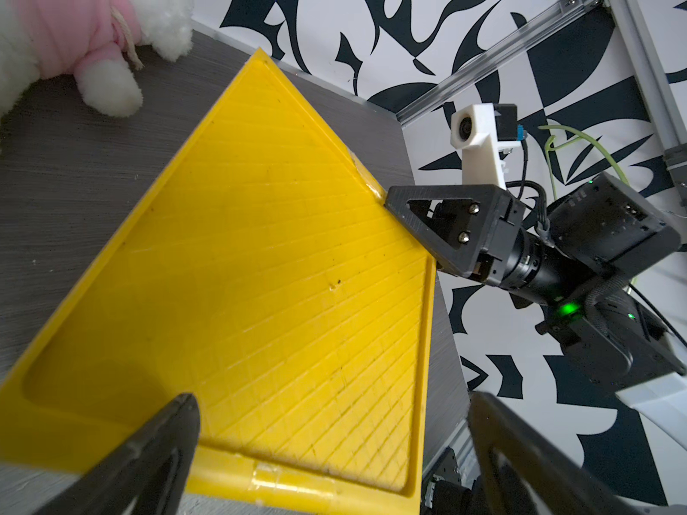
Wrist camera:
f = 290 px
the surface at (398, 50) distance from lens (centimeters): 59.5
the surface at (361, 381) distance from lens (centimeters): 17.5
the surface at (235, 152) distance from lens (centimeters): 14.9
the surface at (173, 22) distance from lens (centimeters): 29.6
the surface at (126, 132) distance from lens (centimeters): 29.2
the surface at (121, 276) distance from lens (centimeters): 10.3
